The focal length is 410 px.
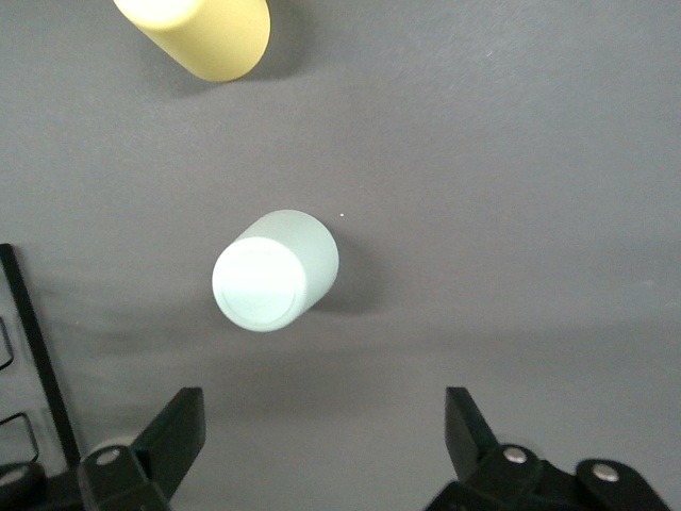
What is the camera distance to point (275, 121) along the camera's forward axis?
0.298 meters

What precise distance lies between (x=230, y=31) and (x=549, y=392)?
342mm

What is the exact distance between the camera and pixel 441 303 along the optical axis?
0.314m

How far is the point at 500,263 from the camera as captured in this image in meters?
0.305

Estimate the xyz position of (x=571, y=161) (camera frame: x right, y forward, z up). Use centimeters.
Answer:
(16.1, 28.8, 6.7)

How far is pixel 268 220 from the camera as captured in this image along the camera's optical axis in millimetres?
277

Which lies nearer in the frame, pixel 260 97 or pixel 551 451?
pixel 260 97

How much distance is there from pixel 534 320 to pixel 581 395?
7.3cm

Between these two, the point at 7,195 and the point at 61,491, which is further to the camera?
the point at 7,195

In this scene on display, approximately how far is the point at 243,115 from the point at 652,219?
0.304m

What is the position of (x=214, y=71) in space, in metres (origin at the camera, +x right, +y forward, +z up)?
(-0.088, 0.280, 0.127)

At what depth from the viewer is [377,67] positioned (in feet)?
0.939

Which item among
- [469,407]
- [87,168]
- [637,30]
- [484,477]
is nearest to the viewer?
[484,477]

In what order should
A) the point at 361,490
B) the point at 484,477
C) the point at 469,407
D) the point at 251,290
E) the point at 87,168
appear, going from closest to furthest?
the point at 484,477, the point at 469,407, the point at 251,290, the point at 87,168, the point at 361,490

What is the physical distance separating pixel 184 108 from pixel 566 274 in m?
0.307

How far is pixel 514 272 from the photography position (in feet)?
1.001

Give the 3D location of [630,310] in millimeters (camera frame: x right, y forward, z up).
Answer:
(214, 304, -40)

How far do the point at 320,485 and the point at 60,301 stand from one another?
0.268m

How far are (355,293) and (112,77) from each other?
0.241 metres

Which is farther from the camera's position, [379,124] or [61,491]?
[379,124]

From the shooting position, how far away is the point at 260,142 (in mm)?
302

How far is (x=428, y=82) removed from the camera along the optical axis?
0.285 meters

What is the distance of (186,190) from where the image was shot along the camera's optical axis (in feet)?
1.024
